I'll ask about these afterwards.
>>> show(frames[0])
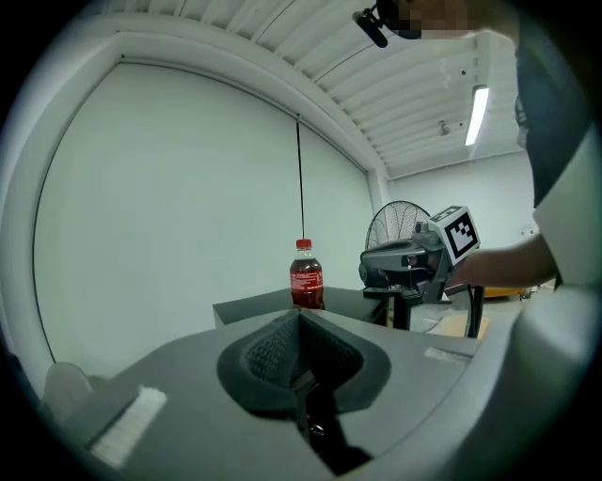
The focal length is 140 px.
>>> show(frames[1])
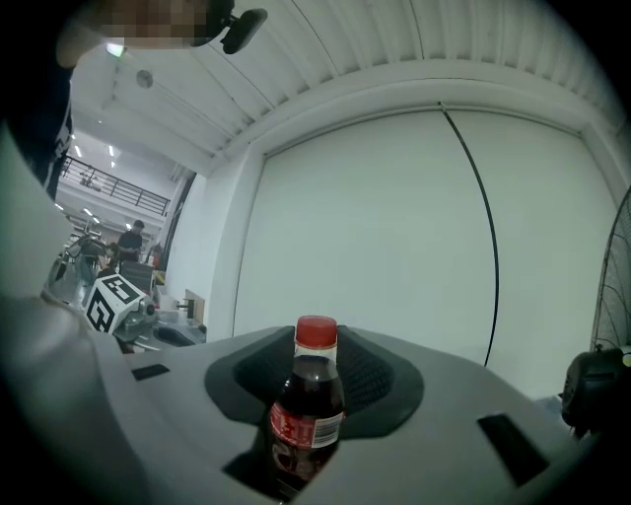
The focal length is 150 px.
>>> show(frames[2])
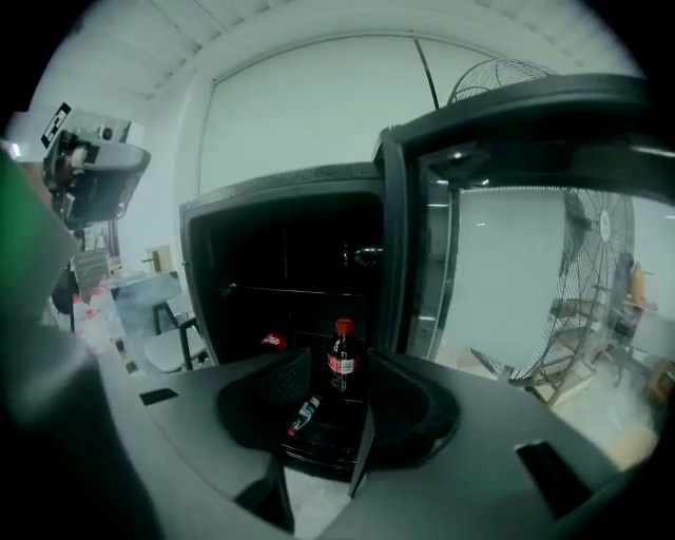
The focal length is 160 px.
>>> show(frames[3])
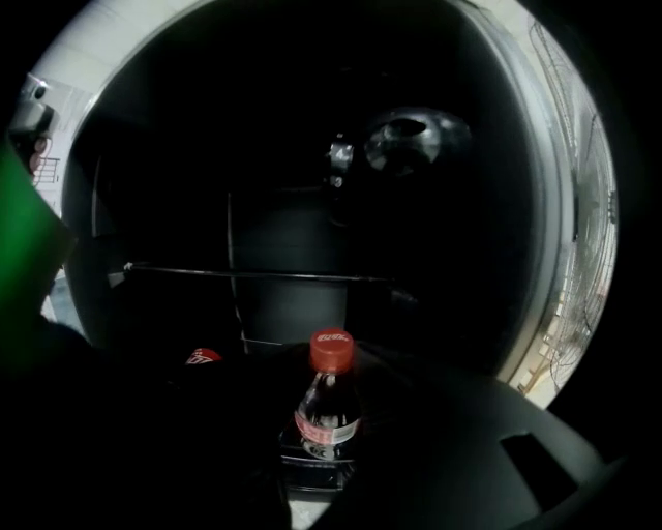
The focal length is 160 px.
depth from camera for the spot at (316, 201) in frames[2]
17.1 centimeters
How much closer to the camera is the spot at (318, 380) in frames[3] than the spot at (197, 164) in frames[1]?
156.5 centimeters
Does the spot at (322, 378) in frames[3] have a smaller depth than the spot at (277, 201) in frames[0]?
Yes
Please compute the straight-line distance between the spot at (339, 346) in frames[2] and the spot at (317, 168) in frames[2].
25.5 centimeters
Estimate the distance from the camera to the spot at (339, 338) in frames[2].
25.3 centimeters
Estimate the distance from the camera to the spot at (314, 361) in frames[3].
9.6 centimeters
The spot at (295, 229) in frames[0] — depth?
108.9 centimeters
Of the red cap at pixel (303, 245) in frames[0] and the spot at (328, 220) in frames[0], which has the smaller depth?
The red cap at pixel (303, 245) in frames[0]
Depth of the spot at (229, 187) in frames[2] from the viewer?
17.4 centimeters
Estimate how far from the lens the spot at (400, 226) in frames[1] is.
69.7 centimeters
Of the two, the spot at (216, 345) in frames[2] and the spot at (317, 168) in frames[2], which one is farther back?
The spot at (216, 345) in frames[2]
